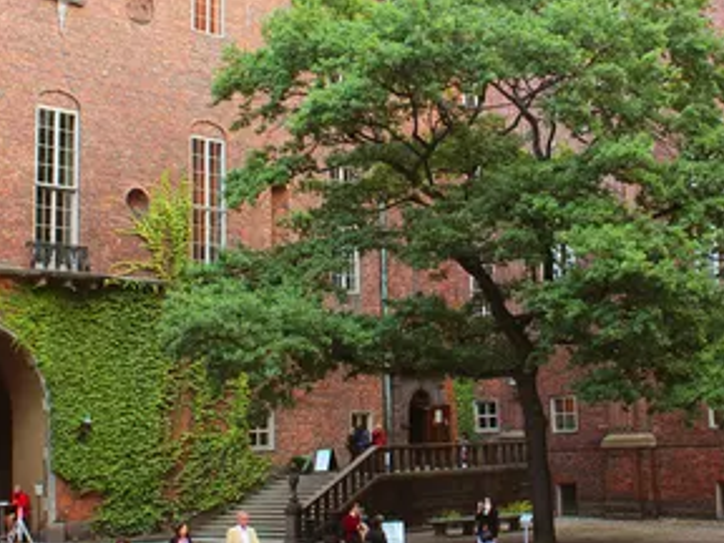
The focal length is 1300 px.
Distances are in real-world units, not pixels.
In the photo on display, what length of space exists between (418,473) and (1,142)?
11411mm

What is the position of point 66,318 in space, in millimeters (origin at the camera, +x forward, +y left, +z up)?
(27564, 6082, -954)

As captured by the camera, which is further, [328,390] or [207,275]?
[328,390]

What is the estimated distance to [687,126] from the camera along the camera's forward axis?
2254 cm

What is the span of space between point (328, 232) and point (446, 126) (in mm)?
2907

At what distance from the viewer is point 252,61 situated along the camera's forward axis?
2311cm

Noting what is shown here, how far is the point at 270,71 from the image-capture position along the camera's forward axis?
74.7 feet

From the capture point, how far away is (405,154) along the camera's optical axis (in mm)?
24154

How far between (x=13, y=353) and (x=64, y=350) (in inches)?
38.8

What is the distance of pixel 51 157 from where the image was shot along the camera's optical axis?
27881 millimetres

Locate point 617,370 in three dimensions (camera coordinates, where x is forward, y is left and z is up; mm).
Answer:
(21899, -4323, -1685)

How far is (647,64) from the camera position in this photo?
70.7ft

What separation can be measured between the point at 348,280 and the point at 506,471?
20.6 feet

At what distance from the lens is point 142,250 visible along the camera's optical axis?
95.2ft

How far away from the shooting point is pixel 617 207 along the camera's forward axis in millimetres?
21483

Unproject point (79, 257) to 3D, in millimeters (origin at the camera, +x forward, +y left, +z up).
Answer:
(27739, 5871, 296)

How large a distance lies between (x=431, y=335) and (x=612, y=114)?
5.05 meters

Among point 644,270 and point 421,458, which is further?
point 421,458

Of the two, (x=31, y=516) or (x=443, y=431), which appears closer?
(x=31, y=516)

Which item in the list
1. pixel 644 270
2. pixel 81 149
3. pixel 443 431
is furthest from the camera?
pixel 443 431

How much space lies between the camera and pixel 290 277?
22.8 metres

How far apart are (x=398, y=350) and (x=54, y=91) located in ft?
33.0

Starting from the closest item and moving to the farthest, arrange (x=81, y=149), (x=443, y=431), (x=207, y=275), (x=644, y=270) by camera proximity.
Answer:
(x=644, y=270) → (x=207, y=275) → (x=81, y=149) → (x=443, y=431)
